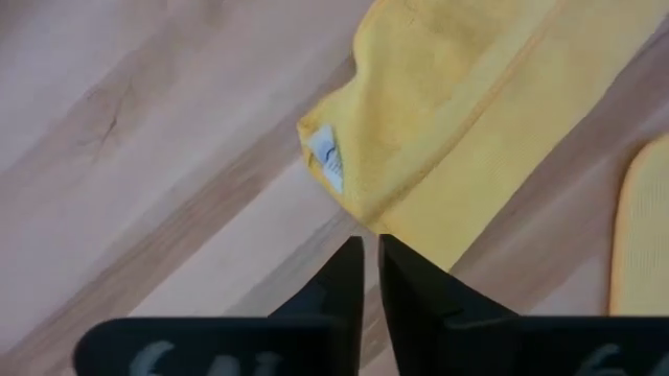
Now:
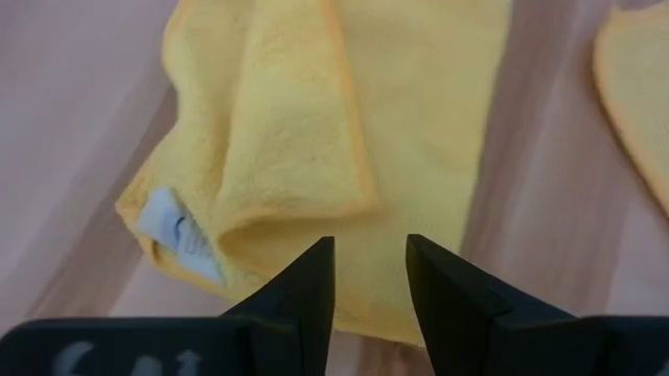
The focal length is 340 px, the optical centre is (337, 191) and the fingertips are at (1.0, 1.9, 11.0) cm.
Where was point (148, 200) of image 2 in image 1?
[317, 129]
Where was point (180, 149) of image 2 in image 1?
[347, 107]
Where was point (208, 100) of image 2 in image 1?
[372, 82]
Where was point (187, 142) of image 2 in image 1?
[353, 105]
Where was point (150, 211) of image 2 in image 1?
[316, 137]
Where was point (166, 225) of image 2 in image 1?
[323, 149]
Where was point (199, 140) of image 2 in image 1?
[360, 107]
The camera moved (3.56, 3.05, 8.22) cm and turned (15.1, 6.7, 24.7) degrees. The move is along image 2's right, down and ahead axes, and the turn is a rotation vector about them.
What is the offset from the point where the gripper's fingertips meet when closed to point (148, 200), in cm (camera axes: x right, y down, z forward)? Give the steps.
Same point in image 1: (317, 129)
Lens distortion: small
Corrected for the turn = (317, 129) rotated by (-15.1, -6.7, -24.7) degrees = (273, 239)
Disparity in x = 273 - 148 = 125 px
Pixels from centre = 273 - 337 = -64 px
Depth = (focal length · move right - pixels from centre · move ahead) / disparity = (340 · 3.56 - (-64) · 8.22) / 125 = (1210.4 - (-526.08)) / 125 = 1736.48 / 125 = 13.9 cm
Right of the camera = (x - centre x) · depth / focal length = (148 - 337) · 13.9 / 340 = -7.7 cm
Down from the camera = (y - centre y) · depth / focal length = (200 - 191) · 13.9 / 340 = 0.4 cm
Offset = (right, down, depth) - fingertips = (-7.7, 0.4, 13.9) - (1.0, 1.9, 11.0) = (-8.7, -1.5, 2.9) cm
Between the fingers? no
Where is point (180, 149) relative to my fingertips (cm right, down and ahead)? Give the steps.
Same point in image 1: (347, 107)
Lens distortion: small
Corrected for the turn = (347, 107) rotated by (-15.1, -6.7, -24.7) degrees = (292, 207)
Disparity in x = 292 - 180 = 112 px
Pixels from centre = 292 - 337 = -45 px
Depth = (focal length · move right - pixels from centre · move ahead) / disparity = (340 · 3.56 - (-45) · 8.22) / 112 = (1210.4 - (-369.9)) / 112 = 1580.3 / 112 = 14.1 cm
Right of the camera = (x - centre x) · depth / focal length = (180 - 337) · 14.1 / 340 = -6.5 cm
Down from the camera = (y - centre y) · depth / focal length = (149 - 191) · 14.1 / 340 = -1.7 cm
Offset = (right, down, depth) - fingertips = (-6.5, -1.7, 14.1) - (1.0, 1.9, 11.0) = (-7.5, -3.6, 3.1) cm
Between the fingers? no
